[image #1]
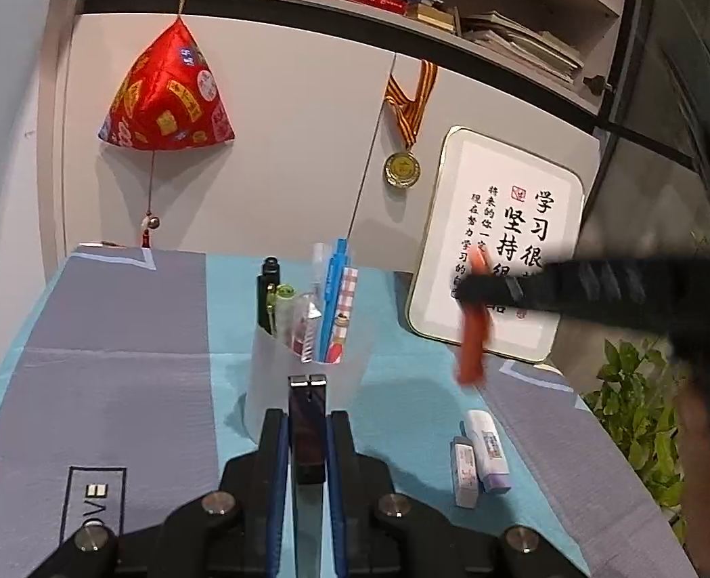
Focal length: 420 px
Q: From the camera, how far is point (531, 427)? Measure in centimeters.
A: 36.5 cm
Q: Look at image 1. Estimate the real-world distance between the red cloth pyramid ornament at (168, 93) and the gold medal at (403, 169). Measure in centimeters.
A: 41.4 cm
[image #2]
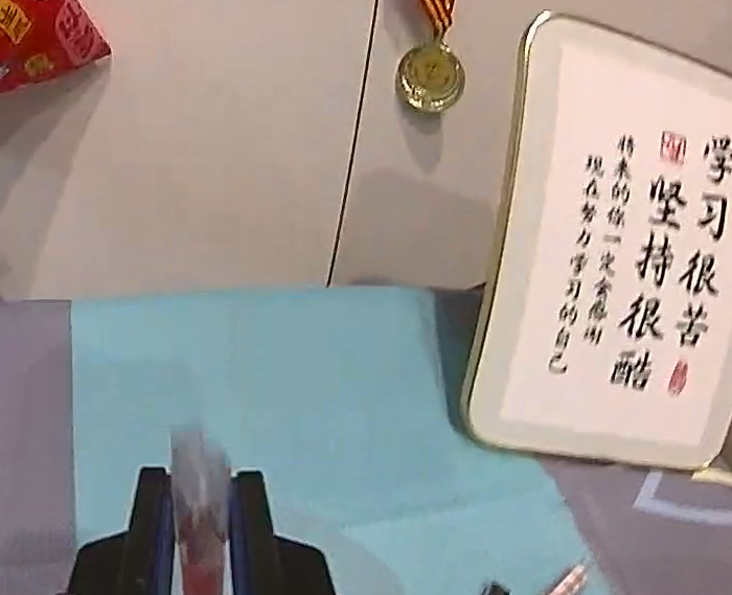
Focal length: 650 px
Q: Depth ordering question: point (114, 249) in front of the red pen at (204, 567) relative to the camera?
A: nope
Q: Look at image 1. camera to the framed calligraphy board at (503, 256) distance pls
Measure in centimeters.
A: 45.4 cm
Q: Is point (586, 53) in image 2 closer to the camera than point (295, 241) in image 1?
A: yep
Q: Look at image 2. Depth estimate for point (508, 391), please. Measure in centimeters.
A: 35.0 cm
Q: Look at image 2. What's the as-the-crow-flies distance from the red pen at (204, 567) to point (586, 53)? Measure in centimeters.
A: 32.1 cm
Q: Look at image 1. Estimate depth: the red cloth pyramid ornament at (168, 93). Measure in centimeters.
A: 42.7 cm
